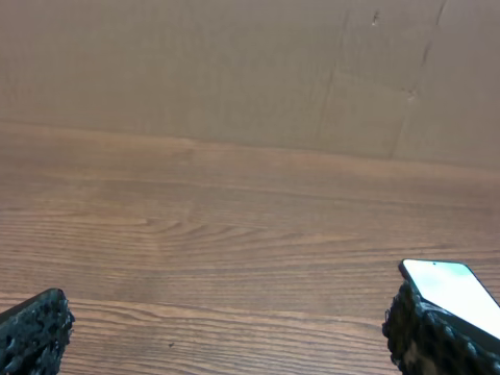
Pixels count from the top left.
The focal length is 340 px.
Q1. What is the Euclidean distance from the gripper fingertips to the phone, in centimeters? Reply in plain English.
A1. From the fingertips, the distance to the phone comes to 33.7 centimeters.

